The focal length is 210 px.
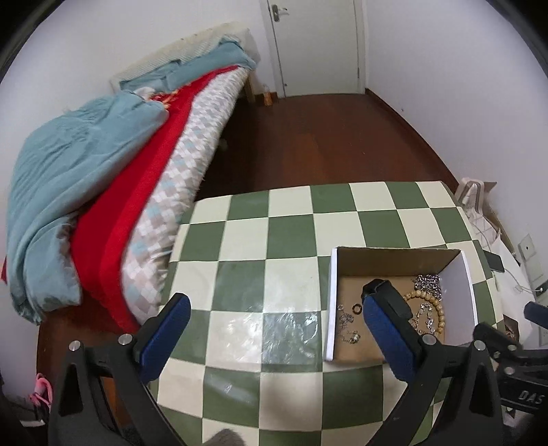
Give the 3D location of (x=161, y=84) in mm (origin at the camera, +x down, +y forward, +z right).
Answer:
(-1305, 1300, -1003)

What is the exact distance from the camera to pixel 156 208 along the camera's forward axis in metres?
0.399

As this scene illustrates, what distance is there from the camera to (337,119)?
141.7 centimetres

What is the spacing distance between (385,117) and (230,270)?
1787 millimetres

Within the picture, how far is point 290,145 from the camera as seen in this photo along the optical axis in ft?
4.137

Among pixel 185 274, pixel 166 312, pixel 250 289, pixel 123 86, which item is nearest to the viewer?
pixel 166 312

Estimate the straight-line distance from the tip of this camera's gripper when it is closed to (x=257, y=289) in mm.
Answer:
161

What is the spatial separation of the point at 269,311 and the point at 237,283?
6.2 cm

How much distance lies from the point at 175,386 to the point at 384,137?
1.615 meters

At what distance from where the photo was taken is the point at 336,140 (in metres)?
1.235

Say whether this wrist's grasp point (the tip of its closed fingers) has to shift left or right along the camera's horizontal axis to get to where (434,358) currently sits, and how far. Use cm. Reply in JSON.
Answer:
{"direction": "right", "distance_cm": 5.8}

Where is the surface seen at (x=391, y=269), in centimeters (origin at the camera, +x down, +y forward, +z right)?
(4.8, 24.3, 15.3)

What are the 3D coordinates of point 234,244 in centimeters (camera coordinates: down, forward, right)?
(1.8, 33.4, -6.5)

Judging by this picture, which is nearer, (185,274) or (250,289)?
(250,289)

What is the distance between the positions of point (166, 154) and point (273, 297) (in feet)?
1.604

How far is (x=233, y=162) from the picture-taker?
4.053 ft

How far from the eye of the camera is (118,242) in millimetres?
317

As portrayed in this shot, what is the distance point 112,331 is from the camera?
0.437 meters

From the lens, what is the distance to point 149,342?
6.3cm

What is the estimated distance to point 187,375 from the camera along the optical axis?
0.717 feet

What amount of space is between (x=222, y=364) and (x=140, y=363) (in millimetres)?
212

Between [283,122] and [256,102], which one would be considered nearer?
[283,122]

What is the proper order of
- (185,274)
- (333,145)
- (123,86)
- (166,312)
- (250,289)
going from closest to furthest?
(166,312), (250,289), (185,274), (333,145), (123,86)

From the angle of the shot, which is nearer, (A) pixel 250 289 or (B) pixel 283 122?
(A) pixel 250 289

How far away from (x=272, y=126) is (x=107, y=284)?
150.9 centimetres

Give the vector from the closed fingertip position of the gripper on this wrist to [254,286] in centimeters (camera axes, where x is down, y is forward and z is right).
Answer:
(4.0, 15.6, -2.8)

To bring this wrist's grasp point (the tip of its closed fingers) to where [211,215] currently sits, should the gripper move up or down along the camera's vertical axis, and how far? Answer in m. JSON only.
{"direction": "up", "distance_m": 0.067}
